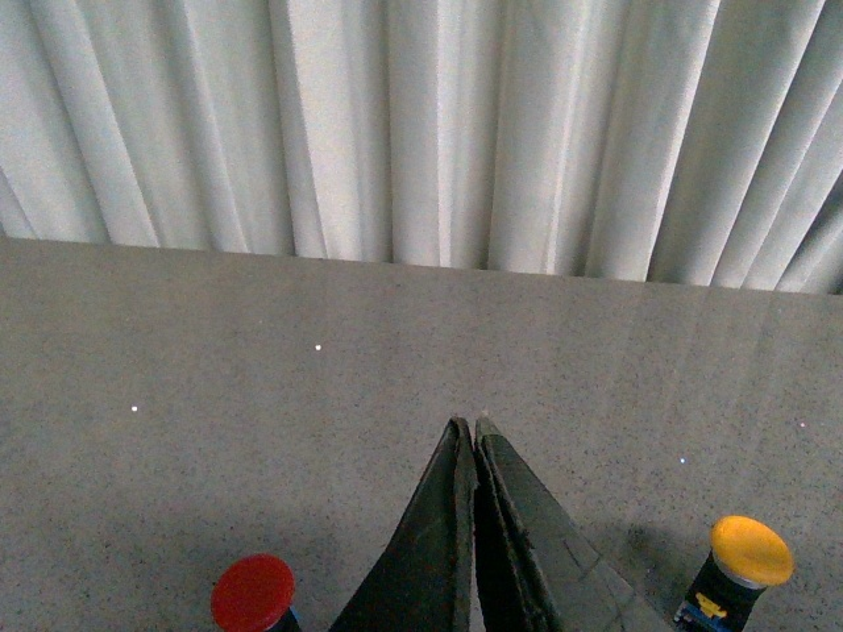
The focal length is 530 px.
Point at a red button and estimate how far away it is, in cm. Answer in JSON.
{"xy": [252, 594], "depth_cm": 24.9}
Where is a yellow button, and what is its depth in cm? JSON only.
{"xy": [750, 554], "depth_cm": 25.4}
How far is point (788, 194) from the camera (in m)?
0.602
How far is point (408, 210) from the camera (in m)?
0.662
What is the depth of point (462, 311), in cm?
62.0
